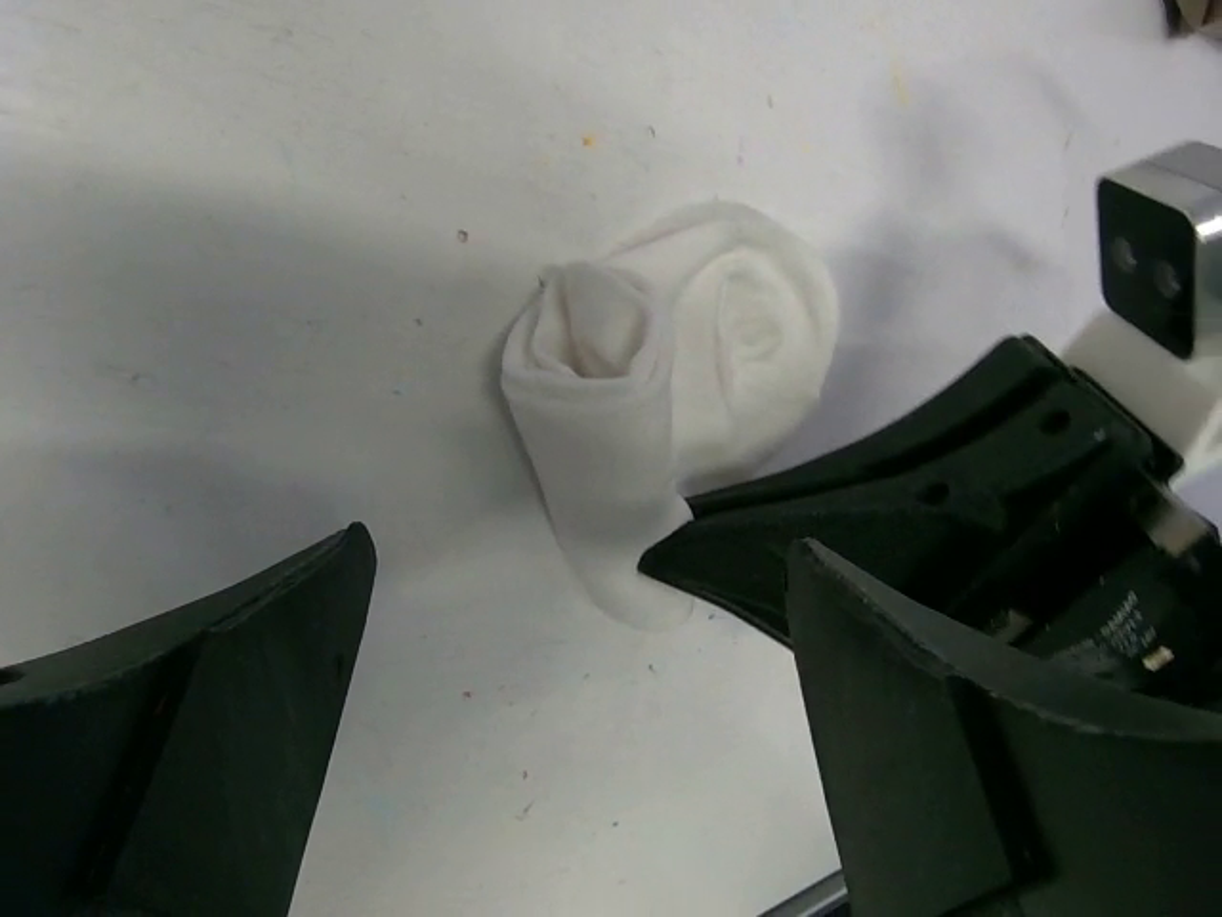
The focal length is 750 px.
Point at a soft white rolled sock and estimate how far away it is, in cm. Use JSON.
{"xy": [659, 413], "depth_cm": 19.5}
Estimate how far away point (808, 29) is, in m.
0.230
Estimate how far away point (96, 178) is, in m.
0.131
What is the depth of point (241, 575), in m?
0.166
